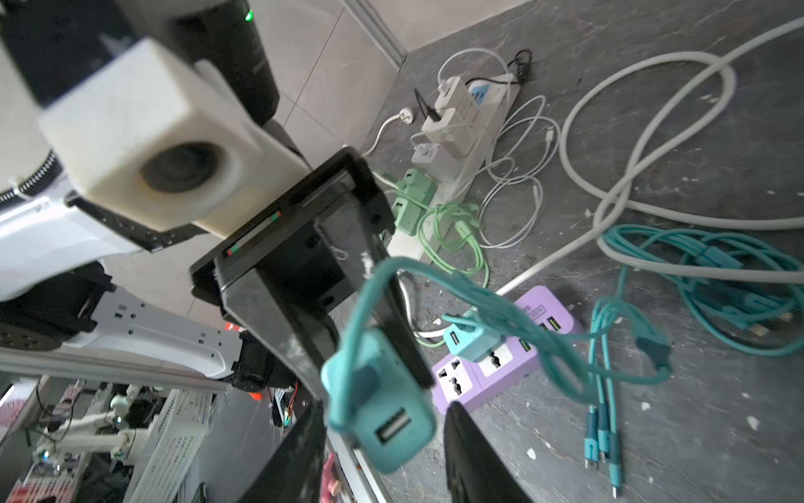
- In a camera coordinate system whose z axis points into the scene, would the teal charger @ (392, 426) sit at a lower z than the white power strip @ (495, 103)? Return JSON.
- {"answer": "yes"}
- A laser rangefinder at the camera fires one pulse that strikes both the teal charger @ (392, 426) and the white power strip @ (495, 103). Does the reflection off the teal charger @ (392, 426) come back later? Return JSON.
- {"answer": "no"}
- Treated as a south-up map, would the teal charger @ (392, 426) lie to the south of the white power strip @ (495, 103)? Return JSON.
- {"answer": "no"}
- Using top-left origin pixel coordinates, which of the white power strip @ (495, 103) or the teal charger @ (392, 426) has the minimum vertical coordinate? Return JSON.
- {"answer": "the white power strip"}
